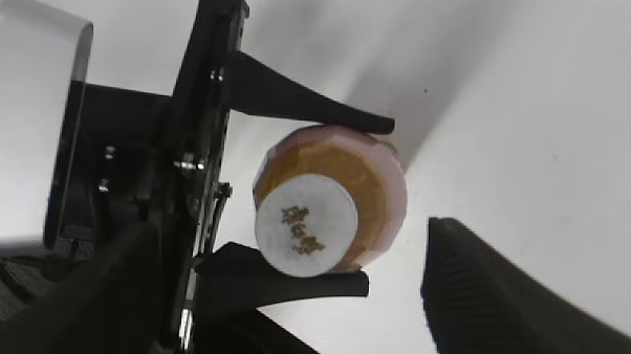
I need to move sideways to line up with the white cap, and the move is 0.005m right.
Only counting the approach direction, the white cap is forward of the fingertip plane by 0.030m.
